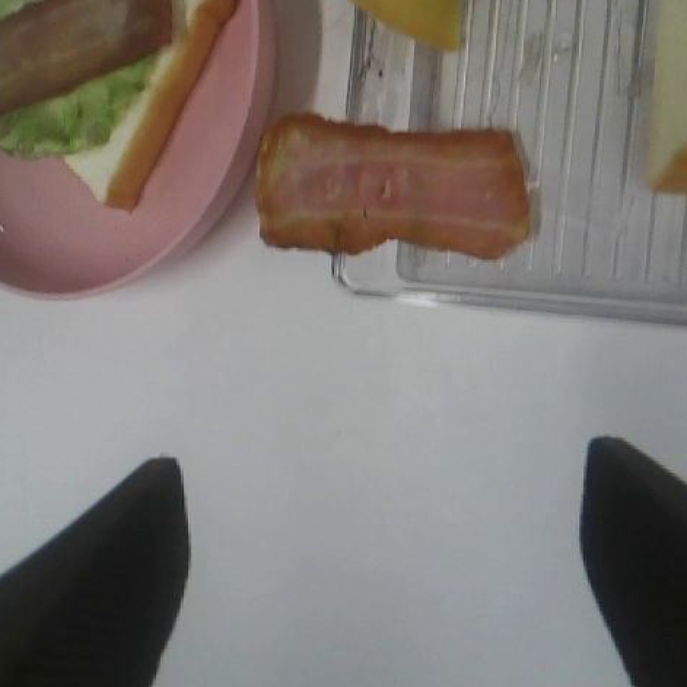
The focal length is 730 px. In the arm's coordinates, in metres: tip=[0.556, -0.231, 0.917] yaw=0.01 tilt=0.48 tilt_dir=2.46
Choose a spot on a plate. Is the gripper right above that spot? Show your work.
Plate: pixel (22, 219)
Where the gripper would land: (528, 364)
Error right in the image ≈ -0.248 m
Error up in the image ≈ 0.058 m
Image right, in the arm's axes = (cos(yaw), sin(yaw)) = (cos(0.01), sin(0.01)) = (1.000, 0.010)
Image up, in the arm's axes = (-sin(yaw), cos(yaw)) = (-0.010, 1.000)
Move = error right × image right + error up × image up = -0.248 × (1.000, 0.010) + 0.058 × (-0.010, 1.000) = (-0.249, 0.056) m
Target = tip + move = (0.556, -0.231) + (-0.249, 0.056) = (0.307, -0.175) m
Length of the move = √((-0.249)² + 0.056²) = 0.255 m
Lined up (within 0.02 m)? 0.255 ≥ 0.02, so no
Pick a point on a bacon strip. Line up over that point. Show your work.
Bacon strip: pixel (343, 187)
Where the gripper would land: (528, 364)
Error right in the image ≈ -0.053 m
Error up in the image ≈ 0.064 m
Image right, in the arm's axes = (cos(yaw), sin(yaw)) = (cos(0.01), sin(0.01)) = (1.000, 0.010)
Image up, in the arm's axes = (-sin(yaw), cos(yaw)) = (-0.010, 1.000)
Move = error right × image right + error up × image up = -0.053 × (1.000, 0.010) + 0.064 × (-0.010, 1.000) = (-0.054, 0.063) m
Target = tip + move = (0.556, -0.231) + (-0.054, 0.063) = (0.502, -0.168) m
Length of the move = √((-0.054)² + 0.063²) = 0.083 m
Lined up before moving (within 0.02 m)? 0.083 ≥ 0.02, so no
